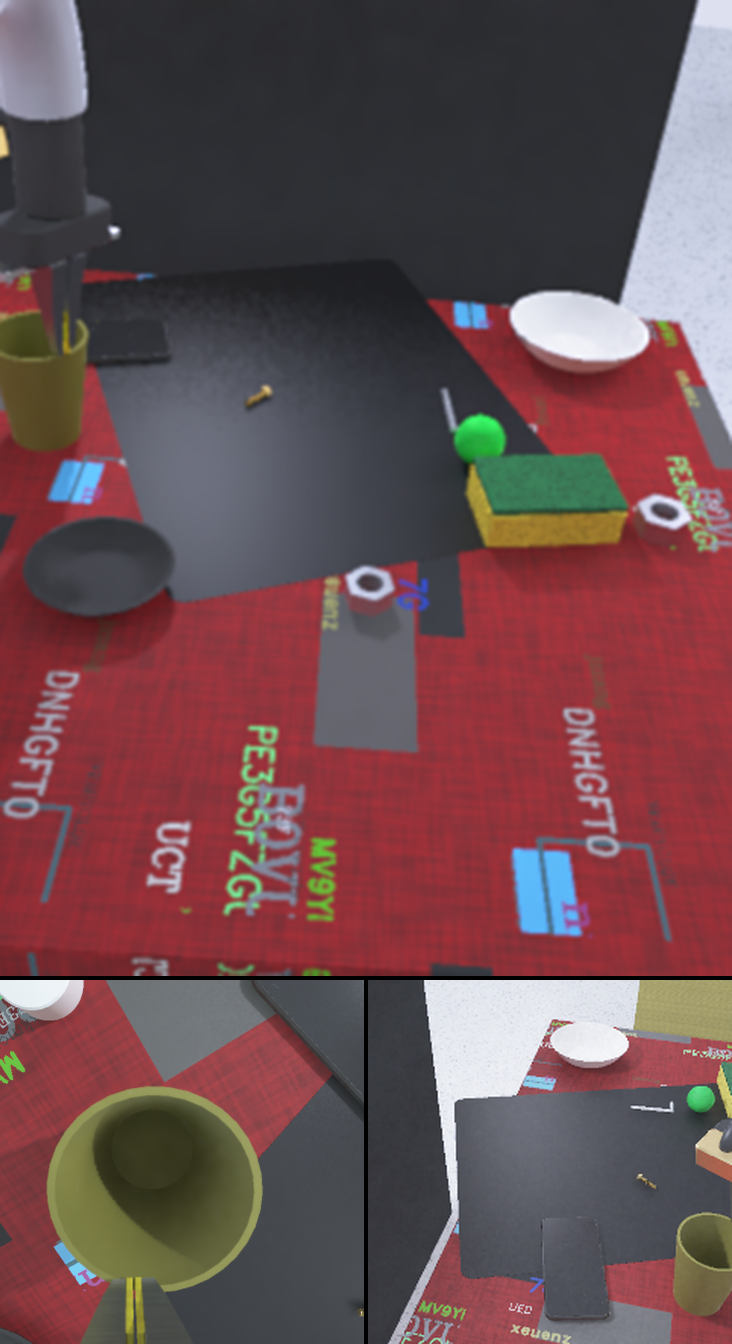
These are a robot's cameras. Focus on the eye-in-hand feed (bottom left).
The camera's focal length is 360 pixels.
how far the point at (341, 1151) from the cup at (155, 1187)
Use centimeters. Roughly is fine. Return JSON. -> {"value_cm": 12}
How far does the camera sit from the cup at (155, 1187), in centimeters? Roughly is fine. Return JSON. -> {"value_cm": 23}
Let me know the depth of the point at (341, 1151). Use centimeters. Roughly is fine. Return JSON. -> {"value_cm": 24}
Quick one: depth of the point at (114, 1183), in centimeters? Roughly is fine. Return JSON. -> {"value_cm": 21}
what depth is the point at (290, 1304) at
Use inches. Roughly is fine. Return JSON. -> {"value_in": 10}
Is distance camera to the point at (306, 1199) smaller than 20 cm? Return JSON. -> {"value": false}
